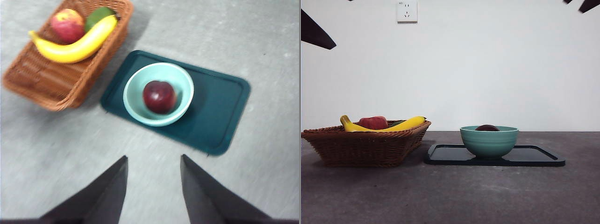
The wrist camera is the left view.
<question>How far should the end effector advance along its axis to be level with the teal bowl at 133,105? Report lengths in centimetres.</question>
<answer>Approximately 24.9 cm.</answer>
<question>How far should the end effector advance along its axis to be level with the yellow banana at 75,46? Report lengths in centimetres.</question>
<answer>Approximately 36.8 cm.</answer>
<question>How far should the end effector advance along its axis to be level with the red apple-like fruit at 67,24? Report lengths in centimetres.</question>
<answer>Approximately 39.3 cm.</answer>
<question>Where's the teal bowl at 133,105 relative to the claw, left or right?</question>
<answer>Left.</answer>
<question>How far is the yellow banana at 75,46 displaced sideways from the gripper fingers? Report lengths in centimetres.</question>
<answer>Left: 16.6 cm.</answer>
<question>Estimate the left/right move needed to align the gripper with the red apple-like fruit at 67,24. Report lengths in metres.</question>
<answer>Left: 0.185 m.</answer>
